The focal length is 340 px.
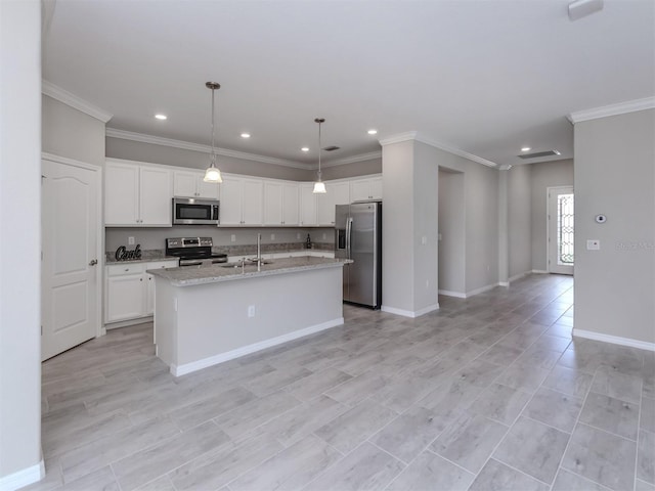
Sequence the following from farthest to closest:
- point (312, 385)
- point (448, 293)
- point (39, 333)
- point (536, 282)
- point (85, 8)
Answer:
point (536, 282)
point (448, 293)
point (312, 385)
point (85, 8)
point (39, 333)

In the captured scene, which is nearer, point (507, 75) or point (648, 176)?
point (507, 75)

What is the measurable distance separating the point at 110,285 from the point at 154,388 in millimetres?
2110

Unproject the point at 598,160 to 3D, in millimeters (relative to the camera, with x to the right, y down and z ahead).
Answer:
(3244, -1024, 4023)

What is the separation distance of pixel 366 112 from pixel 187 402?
355cm

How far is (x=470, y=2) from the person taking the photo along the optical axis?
6.91 ft

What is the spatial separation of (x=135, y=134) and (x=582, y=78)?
5541 mm

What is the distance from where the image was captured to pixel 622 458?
78.9 inches

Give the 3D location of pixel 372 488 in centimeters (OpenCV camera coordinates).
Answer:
(23, 127, 176)

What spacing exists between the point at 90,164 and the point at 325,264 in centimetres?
307

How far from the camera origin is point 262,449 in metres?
2.07

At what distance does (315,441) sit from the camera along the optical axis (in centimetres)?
215

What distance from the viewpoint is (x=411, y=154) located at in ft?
16.3

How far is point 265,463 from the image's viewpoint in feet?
6.37

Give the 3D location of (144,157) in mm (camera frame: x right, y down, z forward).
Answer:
(-2806, -1360, 5156)

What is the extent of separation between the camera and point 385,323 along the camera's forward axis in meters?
4.73

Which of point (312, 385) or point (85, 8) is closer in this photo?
point (85, 8)

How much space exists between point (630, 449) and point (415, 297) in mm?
3087

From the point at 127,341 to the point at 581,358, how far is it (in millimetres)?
5082

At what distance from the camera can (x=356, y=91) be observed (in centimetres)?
347

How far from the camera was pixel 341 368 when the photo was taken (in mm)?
3236

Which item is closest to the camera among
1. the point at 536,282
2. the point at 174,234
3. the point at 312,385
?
the point at 312,385
